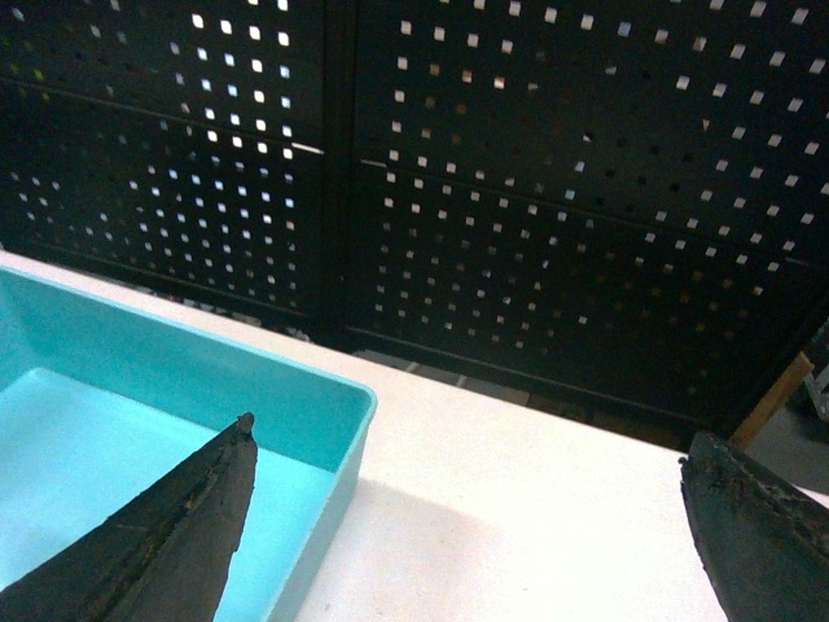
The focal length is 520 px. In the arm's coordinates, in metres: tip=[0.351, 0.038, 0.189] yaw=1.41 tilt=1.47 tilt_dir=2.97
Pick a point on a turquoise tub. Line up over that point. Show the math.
Turquoise tub: at (113, 389)
Going straight down, the gripper lands: below the image
Offset right in the image ≈ -0.243 m
Offset up in the image ≈ 0.242 m
Image right, in the arm's axes = (cos(yaw), sin(yaw)) = (cos(1.41), sin(1.41)) = (0.160, 0.987)
Image up, in the arm's axes = (-sin(yaw), cos(yaw)) = (-0.987, 0.160)
Move = offset right · image right + offset up · image up = -0.243 · (0.160, 0.987) + 0.242 · (-0.987, 0.160) = (-0.278, -0.201) m
Target = tip + move = (0.351, 0.038) + (-0.278, -0.201) = (0.073, -0.163) m
Length of the move = √((-0.278)² + (-0.201)²) = 0.343 m
Lined up already (within 0.02 m)? 0.343 ≥ 0.02, so no
